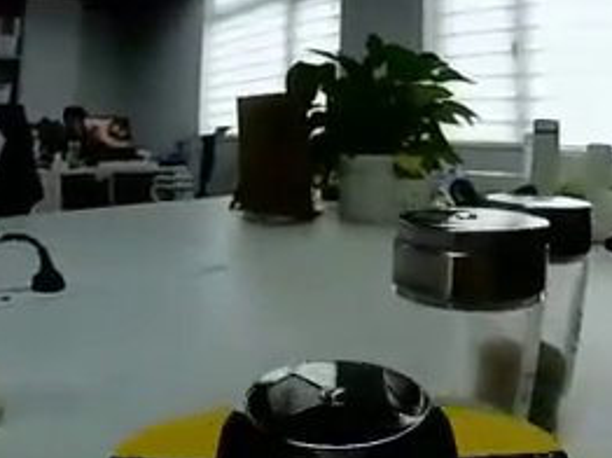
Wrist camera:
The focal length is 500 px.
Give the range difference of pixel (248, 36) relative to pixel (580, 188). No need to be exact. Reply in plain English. It's 2.76 meters deeper.
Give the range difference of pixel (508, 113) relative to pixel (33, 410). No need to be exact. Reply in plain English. It's 2.07 meters deeper.
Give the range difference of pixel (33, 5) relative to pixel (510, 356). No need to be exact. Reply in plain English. It's 3.91 meters deeper.
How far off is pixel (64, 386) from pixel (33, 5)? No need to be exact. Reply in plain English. Straight line: 5.15 meters.
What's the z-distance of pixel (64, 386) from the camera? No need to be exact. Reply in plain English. It's about 0.27 meters away.
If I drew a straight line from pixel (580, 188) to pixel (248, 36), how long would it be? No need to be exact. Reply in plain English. It's about 3.29 meters.
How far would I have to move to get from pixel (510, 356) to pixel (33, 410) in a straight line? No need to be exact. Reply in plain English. Looks like 0.25 meters.
